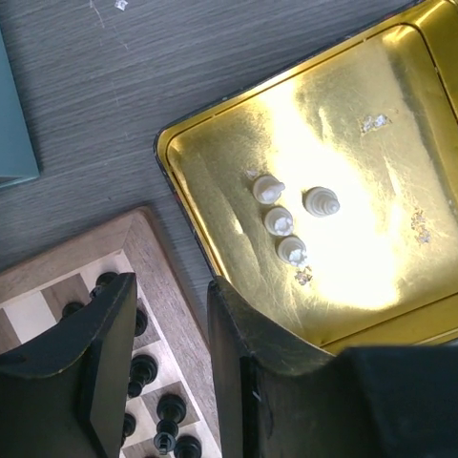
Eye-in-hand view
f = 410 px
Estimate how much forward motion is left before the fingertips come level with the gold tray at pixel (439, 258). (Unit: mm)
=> 73 millimetres
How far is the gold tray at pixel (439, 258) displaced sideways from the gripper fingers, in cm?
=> 17.0 centimetres right
